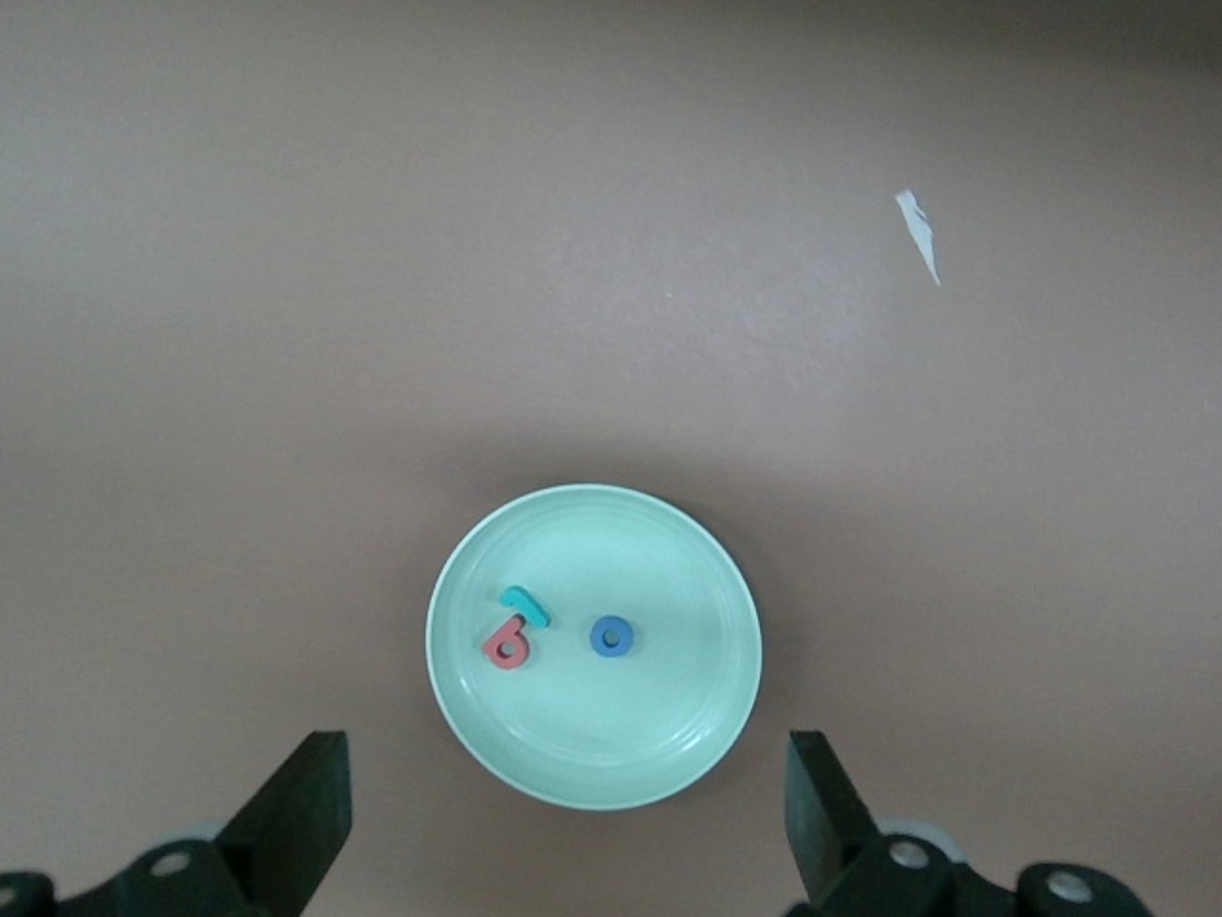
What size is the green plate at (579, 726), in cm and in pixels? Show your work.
Physical size ≈ 19.8 cm
Opposite edges: (426, 647), (760, 647)
Size in the image = 760 - 426 = 334 px
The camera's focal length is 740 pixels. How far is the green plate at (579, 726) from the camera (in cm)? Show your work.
Depth = focal length × physical size / size in the image = 740 × 19.8 / 334 = 43.9 cm
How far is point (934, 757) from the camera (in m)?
0.446
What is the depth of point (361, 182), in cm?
44.2
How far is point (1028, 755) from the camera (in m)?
0.440
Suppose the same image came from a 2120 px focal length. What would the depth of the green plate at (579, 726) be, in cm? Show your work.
Depth = focal length × physical size / size in the image = 2120 × 19.8 / 334 = 125.7 cm
